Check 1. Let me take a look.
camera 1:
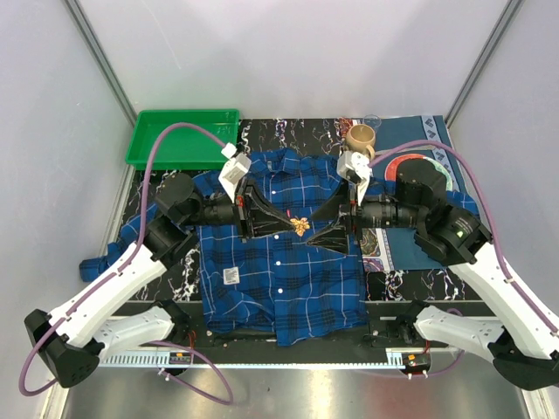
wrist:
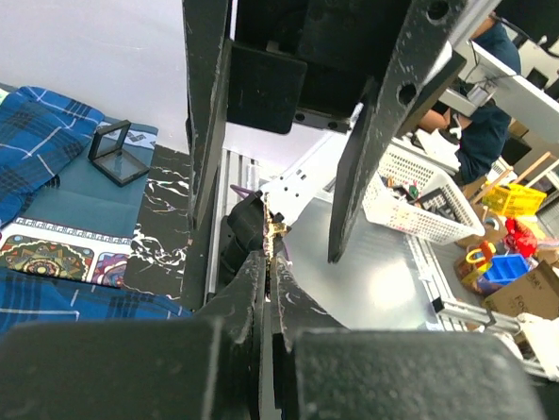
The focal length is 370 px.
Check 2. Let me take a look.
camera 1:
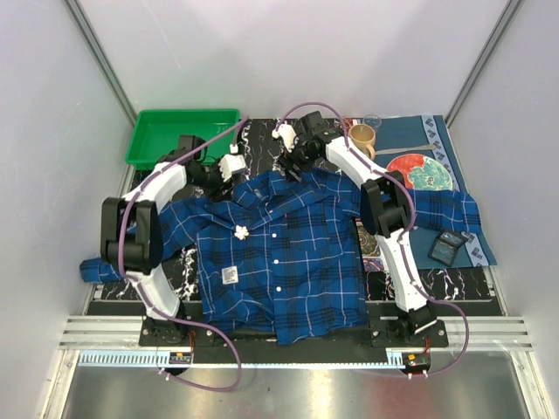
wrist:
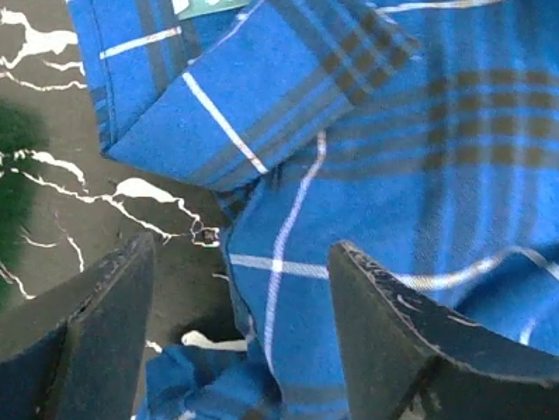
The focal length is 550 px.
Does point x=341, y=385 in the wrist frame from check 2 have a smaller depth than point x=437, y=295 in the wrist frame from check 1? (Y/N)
Y

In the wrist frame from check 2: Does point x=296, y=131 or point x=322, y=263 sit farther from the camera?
point x=296, y=131

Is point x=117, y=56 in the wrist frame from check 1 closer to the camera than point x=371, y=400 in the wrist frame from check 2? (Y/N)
N

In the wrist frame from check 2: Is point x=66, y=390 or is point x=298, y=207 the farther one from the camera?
point x=298, y=207

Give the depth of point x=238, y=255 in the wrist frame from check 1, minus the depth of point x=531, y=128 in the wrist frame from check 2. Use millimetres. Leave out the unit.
415

